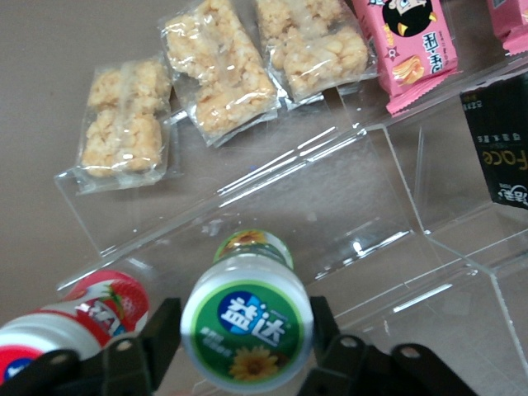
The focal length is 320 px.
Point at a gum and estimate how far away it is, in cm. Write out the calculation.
Location: (248, 331)
Endpoints: (205, 378), (293, 271)
Size in the image = √((293 − 205)² + (378 − 271)²) = 139 px
Real size ≈ 5.7 cm
Distance = focal length × real size / size in the image = 320 × 5.7 / 139 = 13.1 cm
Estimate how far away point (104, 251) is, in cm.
29.8
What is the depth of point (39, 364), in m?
0.094
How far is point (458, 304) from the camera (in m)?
0.299
